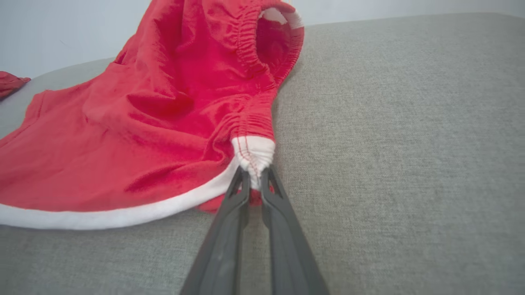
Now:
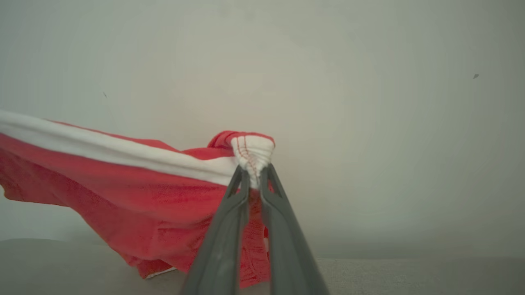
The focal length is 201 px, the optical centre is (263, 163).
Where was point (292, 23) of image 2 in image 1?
out of view
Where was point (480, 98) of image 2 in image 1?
out of view
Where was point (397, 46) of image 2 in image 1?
out of view
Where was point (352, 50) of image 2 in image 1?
out of view
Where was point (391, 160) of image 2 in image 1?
out of view
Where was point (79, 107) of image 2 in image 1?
out of view
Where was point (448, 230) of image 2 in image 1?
[404, 13]
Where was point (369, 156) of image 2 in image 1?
out of view
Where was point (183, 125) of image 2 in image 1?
out of view
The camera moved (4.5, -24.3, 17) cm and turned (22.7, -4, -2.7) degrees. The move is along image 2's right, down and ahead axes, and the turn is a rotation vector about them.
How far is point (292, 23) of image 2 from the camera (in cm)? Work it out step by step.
Match in image 1: out of view, so can't triangulate
Depth ≈ 25.8 cm
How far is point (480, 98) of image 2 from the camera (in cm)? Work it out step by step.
Match in image 1: out of view, so can't triangulate
Depth ≈ 24.3 cm
